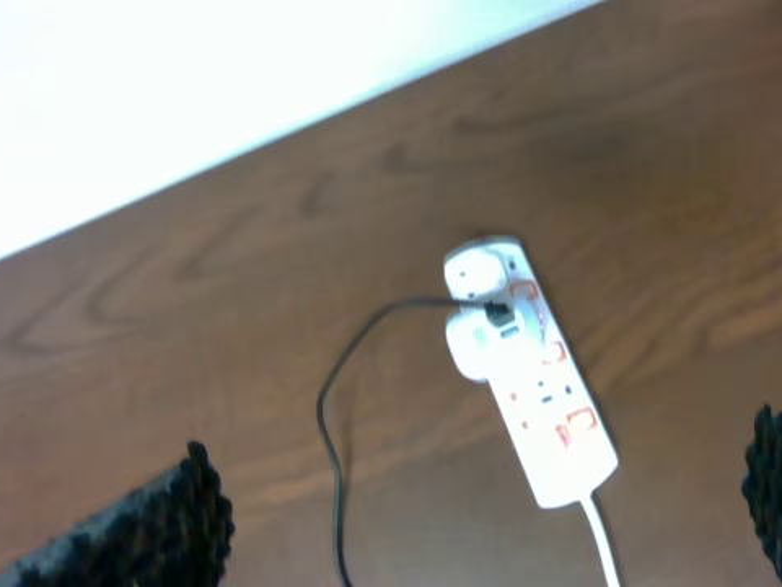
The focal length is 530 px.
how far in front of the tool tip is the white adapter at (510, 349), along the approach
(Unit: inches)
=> 10.2 in
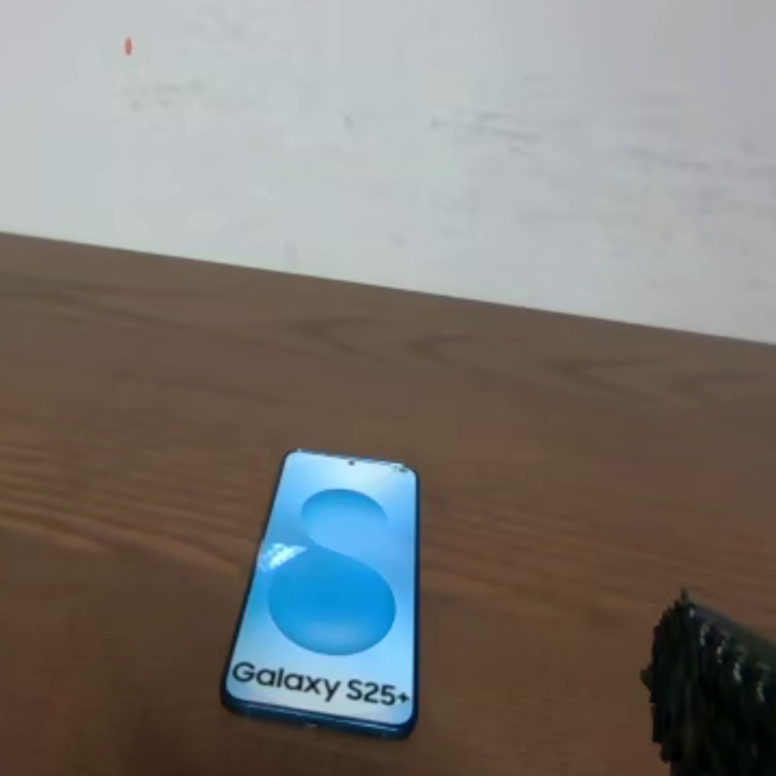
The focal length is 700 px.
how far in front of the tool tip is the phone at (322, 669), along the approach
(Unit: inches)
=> 4.9 in
